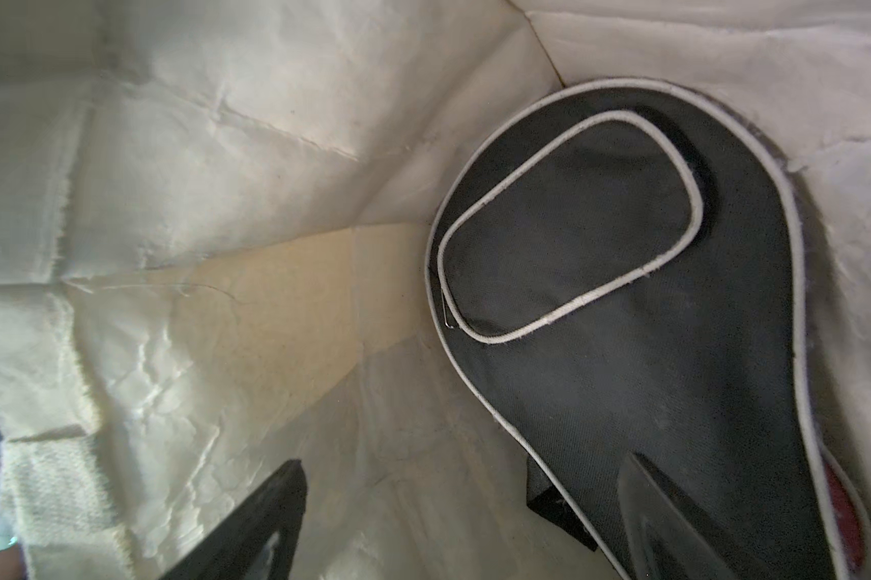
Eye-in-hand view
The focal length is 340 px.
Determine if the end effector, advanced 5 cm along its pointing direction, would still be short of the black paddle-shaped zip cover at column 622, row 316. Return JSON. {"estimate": true}
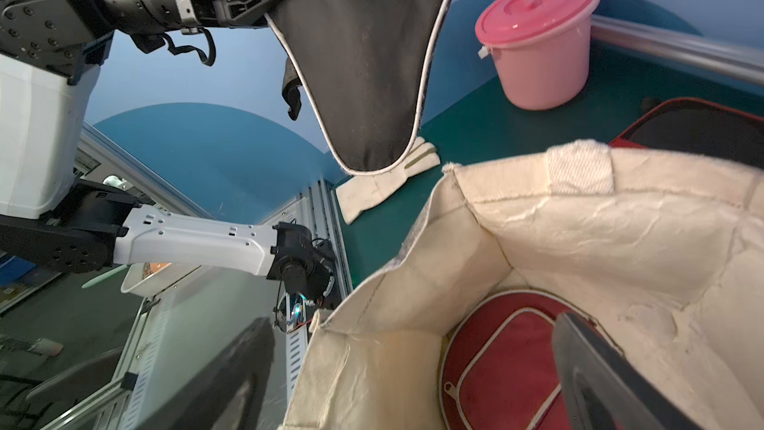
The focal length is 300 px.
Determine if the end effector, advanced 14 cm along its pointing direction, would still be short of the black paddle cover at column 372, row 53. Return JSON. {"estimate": true}
